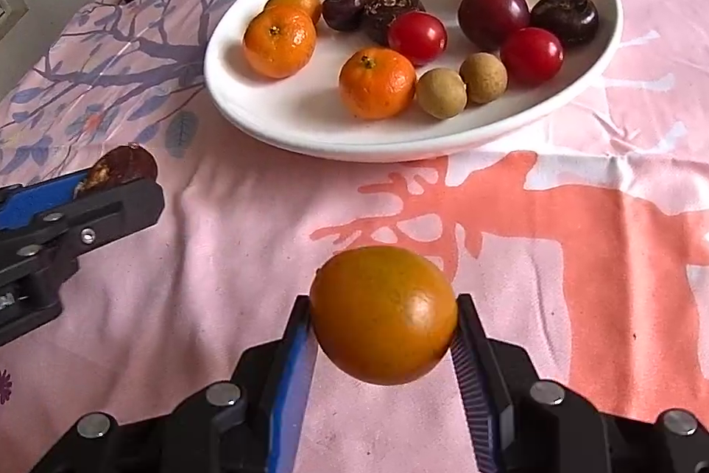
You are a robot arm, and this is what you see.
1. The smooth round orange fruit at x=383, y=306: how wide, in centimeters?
4 centimeters
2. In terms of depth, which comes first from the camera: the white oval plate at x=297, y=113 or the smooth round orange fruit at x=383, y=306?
the smooth round orange fruit
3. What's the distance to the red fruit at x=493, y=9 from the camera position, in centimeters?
22 centimeters
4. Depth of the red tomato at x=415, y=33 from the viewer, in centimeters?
23 centimeters
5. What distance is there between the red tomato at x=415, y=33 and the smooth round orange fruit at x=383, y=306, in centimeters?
17 centimeters
